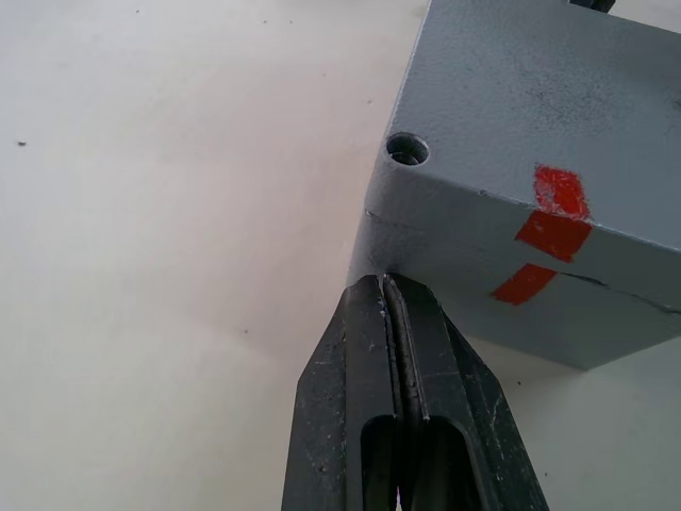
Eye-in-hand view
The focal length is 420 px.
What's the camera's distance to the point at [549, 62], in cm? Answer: 8.9 cm
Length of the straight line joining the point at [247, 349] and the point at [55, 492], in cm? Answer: 4.9 cm
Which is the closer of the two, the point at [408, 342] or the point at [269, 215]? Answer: the point at [408, 342]
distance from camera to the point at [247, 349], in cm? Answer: 10.7 cm
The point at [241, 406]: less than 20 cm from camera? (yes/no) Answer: yes
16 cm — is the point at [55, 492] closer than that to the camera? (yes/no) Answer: yes
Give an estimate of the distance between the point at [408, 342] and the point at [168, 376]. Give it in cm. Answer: 6.4 cm
